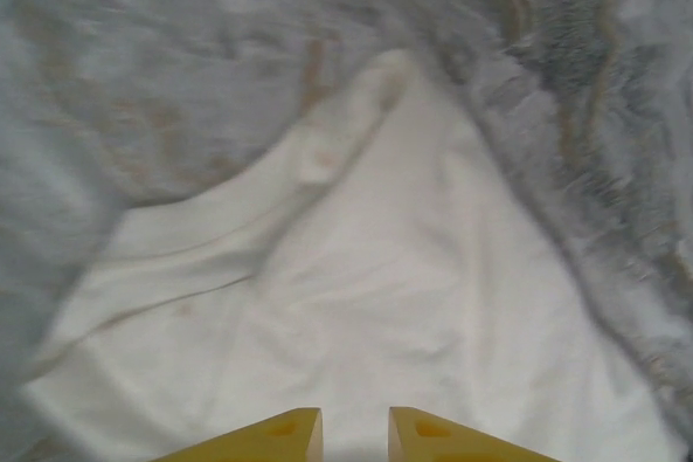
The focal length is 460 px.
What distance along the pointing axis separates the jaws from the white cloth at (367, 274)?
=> 12.0 cm
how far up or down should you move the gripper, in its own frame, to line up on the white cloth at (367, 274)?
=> down 2.5 cm
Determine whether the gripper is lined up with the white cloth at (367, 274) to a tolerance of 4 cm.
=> yes
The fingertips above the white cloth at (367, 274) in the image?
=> no
